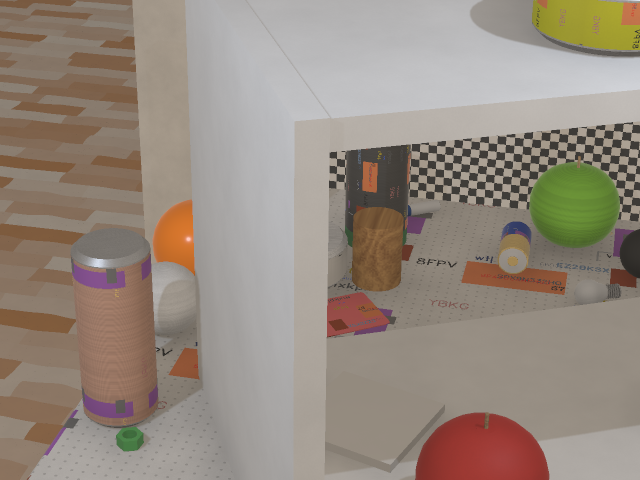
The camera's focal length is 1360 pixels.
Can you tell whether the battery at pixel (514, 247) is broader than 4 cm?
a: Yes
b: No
b: No

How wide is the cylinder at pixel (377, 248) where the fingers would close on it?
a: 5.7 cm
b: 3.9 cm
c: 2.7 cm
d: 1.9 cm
b: 3.9 cm

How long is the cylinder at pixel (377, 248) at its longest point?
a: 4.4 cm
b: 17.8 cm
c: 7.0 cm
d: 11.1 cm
c: 7.0 cm

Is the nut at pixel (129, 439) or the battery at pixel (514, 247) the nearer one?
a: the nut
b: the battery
a: the nut

